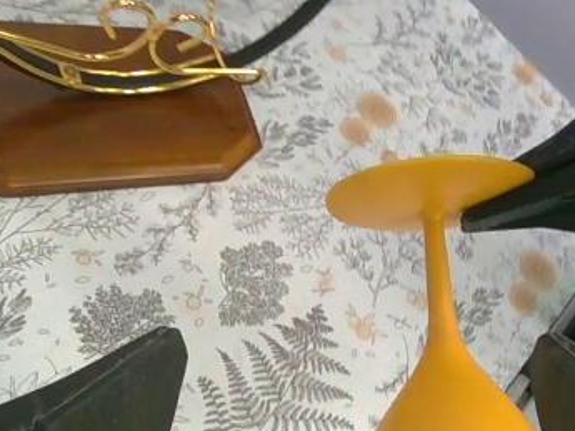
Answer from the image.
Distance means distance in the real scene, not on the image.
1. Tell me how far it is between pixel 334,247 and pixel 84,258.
Around 17.6 cm.
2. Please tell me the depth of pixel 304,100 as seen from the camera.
Around 55.9 cm.
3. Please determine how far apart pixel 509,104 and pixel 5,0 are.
Around 46.3 cm.
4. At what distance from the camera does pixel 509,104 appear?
Around 66.4 cm.
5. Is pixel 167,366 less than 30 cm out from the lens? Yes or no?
Yes.
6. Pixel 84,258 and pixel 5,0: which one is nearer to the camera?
Pixel 84,258.
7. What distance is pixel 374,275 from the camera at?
Around 48.7 cm.
